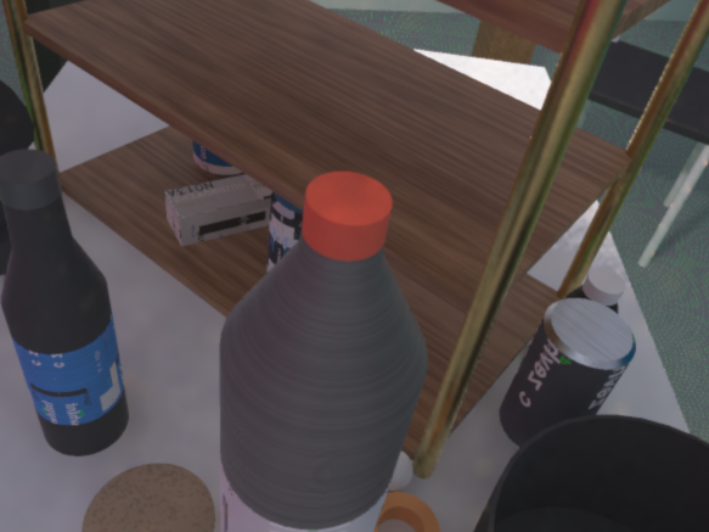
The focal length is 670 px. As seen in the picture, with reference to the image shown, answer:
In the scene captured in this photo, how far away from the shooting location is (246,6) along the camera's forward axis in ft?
2.134

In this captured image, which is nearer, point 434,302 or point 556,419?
point 556,419

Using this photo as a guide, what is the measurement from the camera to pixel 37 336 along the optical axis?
0.390m

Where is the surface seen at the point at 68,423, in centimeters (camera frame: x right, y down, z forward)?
(-19.2, 10.5, 45.0)

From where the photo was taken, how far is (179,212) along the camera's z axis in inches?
24.21

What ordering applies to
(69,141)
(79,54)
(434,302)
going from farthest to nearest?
(69,141), (434,302), (79,54)

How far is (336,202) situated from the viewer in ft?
0.740

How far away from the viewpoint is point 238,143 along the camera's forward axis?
48.0cm

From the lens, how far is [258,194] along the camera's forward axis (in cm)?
65.0

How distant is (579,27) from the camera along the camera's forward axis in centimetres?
26.8

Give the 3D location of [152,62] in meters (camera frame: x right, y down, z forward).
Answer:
(-0.165, -0.166, 0.547)

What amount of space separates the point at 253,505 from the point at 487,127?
36.2 centimetres

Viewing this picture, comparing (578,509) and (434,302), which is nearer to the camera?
(578,509)

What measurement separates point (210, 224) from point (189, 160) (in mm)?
136

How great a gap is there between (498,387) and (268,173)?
10.82 inches

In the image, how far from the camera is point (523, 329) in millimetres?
615

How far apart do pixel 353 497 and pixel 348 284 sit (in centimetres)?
11.0
